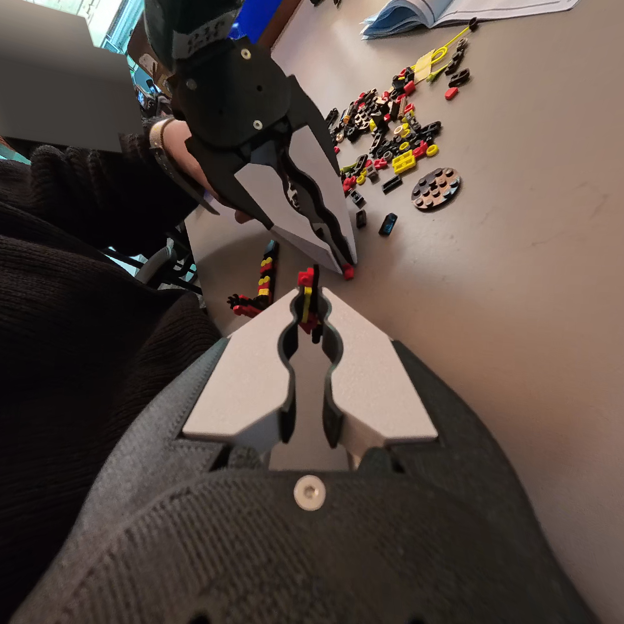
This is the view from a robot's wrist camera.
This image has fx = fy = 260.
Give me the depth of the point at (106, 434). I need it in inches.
Estimated at 8.1 inches.
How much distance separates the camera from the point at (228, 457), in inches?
Depth: 2.4 inches.
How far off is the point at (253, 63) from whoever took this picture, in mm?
Looks like 168 millimetres.
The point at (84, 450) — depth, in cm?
19.4 centimetres.
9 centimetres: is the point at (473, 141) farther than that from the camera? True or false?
true
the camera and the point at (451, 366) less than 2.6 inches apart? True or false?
false
